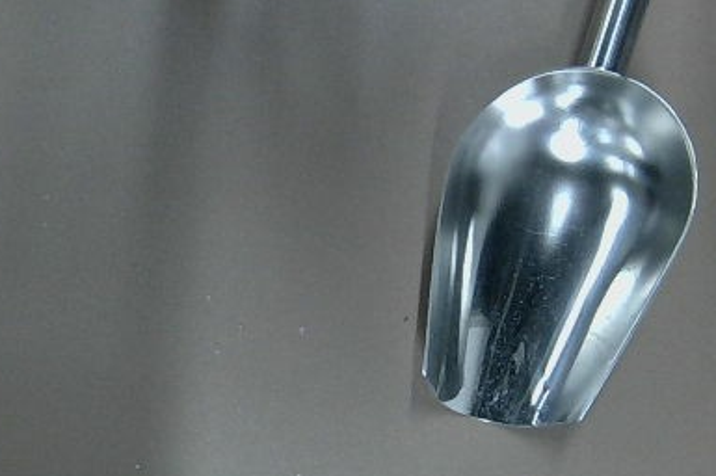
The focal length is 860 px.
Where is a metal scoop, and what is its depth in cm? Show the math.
Location: (564, 270)
Edge pixels: (490, 104), (693, 209)
Size in pixels = sqrt((693 - 490)**2 + (209 - 104)**2) = 229 px
True size ~ 8.9 cm
Distance = focal length * true size / size in pixels = 860 * 8.9 / 229 = 33.4 cm
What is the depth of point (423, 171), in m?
0.37
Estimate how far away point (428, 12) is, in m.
0.37
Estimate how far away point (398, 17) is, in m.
0.37
